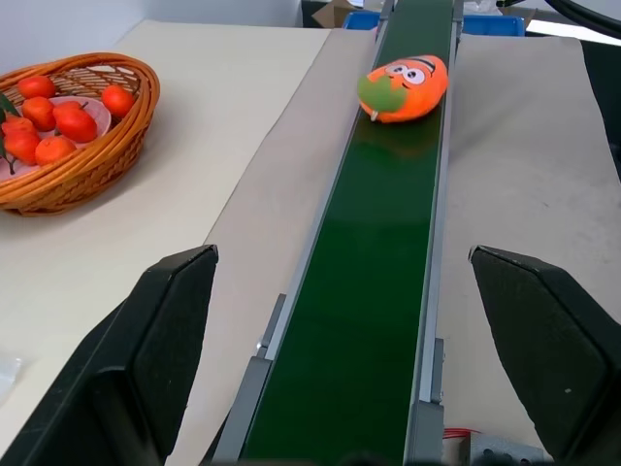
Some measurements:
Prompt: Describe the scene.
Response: A green conveyor belt runs away from the camera between two open black gripper fingers, with an orange and green object with a cartoon face near its far end. To the left, a wicker basket of small orange-red fruit-like items sits on a pale surface. Blue containers are partly visible in the background.

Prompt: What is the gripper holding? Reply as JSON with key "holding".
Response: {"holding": null}

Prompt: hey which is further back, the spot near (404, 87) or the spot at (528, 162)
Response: Farther: the spot at (528, 162)

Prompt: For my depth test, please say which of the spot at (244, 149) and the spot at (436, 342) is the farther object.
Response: Farther: the spot at (244, 149)

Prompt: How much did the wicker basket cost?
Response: Can't tell from the photo.

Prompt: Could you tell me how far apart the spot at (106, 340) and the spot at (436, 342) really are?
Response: 189 mm

